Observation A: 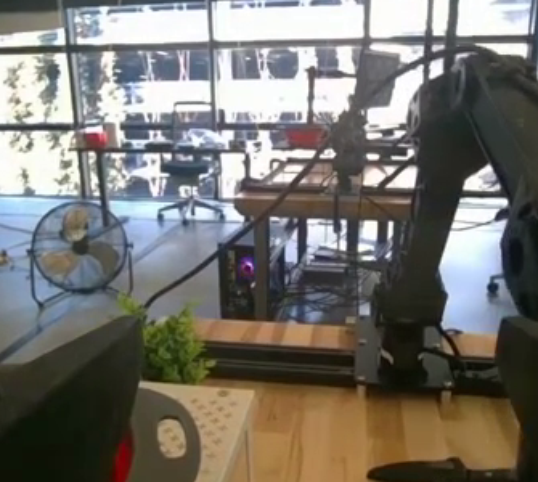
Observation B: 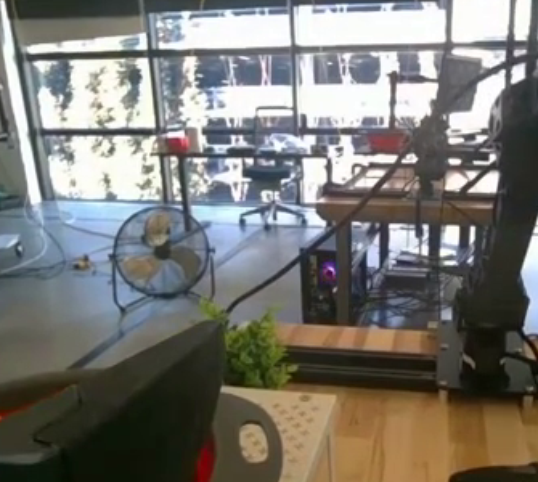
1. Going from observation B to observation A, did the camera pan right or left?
Right
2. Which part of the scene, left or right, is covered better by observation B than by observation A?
Left
